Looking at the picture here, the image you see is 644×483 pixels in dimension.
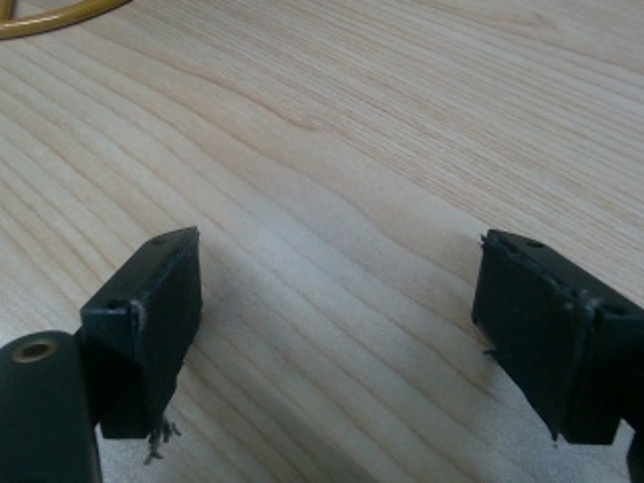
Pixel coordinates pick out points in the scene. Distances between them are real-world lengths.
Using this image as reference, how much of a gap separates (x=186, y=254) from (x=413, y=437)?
2.45 inches

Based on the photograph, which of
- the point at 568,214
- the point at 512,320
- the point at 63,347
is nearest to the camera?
the point at 63,347

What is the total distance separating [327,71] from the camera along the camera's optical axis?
0.488 ft

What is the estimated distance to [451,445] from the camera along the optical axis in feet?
0.314

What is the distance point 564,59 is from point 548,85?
0.62 inches

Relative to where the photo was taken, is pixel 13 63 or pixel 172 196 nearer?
pixel 172 196

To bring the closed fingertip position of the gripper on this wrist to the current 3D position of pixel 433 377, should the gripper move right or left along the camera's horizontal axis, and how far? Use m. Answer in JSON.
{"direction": "right", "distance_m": 0.024}

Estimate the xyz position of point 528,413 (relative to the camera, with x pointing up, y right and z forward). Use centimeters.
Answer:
(-3.8, 4.6, 10.0)

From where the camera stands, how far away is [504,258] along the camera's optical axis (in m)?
0.083

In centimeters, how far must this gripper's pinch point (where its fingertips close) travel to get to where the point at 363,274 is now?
0.9

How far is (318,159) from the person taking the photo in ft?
0.428

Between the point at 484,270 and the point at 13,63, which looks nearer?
the point at 484,270

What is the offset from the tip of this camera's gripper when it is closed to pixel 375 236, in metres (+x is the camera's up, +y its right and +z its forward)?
(0.008, 0.012, 0.006)

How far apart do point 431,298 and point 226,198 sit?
2.42 inches

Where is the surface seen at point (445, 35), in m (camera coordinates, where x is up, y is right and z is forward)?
(0.075, 0.045, 0.161)

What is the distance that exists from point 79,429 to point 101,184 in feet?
0.305

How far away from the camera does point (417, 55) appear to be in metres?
0.155

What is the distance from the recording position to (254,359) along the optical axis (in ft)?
0.334

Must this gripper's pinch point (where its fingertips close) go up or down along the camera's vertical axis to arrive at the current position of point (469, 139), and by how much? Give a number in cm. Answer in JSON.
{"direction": "up", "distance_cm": 3.8}

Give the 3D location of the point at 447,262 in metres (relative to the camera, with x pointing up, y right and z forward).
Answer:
(-0.006, 0.033, 0.117)

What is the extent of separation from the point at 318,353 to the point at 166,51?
0.118m

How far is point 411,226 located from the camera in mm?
121

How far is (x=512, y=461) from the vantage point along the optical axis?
95 mm

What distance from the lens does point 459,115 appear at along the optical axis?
5.60 inches

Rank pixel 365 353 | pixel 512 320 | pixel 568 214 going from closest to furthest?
pixel 512 320
pixel 365 353
pixel 568 214

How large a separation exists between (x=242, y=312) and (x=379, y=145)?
0.066 meters

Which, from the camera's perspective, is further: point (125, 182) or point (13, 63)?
point (13, 63)
